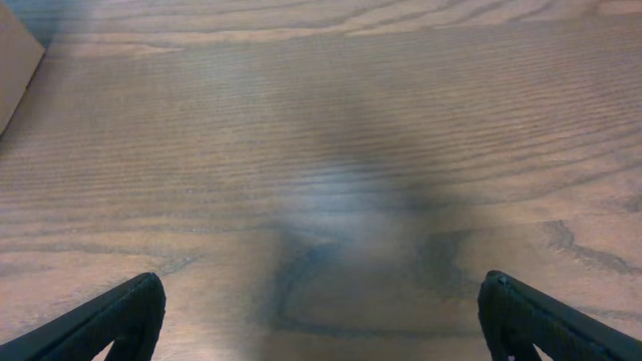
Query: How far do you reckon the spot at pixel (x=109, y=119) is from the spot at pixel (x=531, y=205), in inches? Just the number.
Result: 11.6
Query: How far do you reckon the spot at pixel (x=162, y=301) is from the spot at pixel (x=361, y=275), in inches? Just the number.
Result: 4.4
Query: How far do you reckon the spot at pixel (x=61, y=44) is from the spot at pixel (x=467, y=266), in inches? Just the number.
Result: 14.3
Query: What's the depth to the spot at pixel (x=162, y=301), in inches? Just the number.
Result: 3.8
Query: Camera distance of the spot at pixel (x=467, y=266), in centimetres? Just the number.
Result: 18.2
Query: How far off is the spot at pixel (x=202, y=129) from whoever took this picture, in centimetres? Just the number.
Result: 23.3
